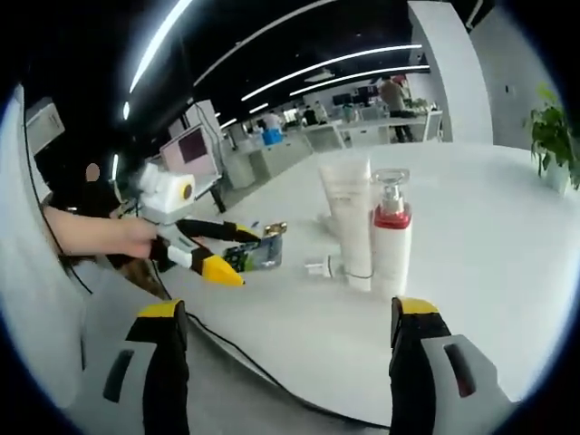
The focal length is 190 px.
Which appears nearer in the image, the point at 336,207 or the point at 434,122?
the point at 336,207

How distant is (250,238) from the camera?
312 mm

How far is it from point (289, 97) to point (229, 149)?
2351 millimetres

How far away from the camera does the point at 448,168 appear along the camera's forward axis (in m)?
0.481

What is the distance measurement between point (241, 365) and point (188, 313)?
0.174 metres

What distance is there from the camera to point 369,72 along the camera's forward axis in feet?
12.140

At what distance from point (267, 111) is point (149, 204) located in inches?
218.38

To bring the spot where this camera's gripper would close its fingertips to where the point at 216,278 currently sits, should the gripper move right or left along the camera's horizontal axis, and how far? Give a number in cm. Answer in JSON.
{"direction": "left", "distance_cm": 8.5}

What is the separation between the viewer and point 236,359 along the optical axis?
0.203 m

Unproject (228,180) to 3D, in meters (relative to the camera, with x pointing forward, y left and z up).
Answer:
(4.096, 1.298, 0.839)

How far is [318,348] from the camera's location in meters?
0.193

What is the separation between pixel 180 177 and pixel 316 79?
558.6cm

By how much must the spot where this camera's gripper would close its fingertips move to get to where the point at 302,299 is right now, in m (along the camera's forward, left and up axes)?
(0.146, -0.012, -0.068)

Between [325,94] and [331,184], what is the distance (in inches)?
216.92

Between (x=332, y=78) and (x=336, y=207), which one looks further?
(x=332, y=78)

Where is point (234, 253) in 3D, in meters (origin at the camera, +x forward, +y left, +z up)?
(0.449, 0.128, -0.084)

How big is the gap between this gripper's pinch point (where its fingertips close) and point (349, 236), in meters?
0.108

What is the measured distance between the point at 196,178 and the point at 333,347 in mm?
813

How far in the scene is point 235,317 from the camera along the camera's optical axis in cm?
27.5

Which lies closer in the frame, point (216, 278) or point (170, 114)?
point (216, 278)

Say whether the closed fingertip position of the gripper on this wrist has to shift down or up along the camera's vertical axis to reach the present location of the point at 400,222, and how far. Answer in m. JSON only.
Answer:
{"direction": "up", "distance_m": 0.052}

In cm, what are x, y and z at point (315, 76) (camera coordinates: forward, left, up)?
(419.6, -78.9, 390.3)

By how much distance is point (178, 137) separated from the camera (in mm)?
713

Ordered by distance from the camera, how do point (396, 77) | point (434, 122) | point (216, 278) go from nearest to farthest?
point (216, 278) → point (434, 122) → point (396, 77)

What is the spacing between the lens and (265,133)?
302.3 centimetres

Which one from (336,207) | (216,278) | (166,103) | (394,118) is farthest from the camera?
(394,118)

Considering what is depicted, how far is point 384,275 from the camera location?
199 millimetres
